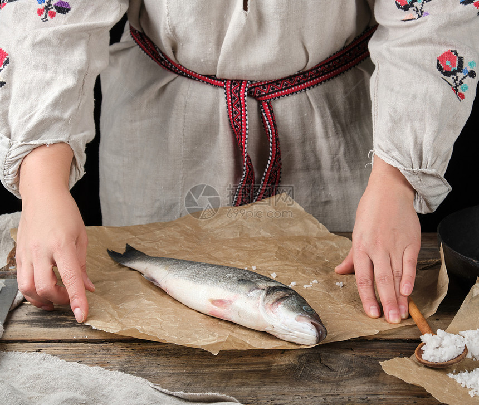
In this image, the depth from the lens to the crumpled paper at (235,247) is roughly 40.4 in.
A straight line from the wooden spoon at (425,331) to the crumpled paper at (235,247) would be 13.0 in long.
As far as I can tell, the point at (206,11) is 38.0 in from the camera.
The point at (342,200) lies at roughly 44.7 in from the camera.
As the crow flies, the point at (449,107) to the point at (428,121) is 1.4 in.
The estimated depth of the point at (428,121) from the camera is 34.1 in.
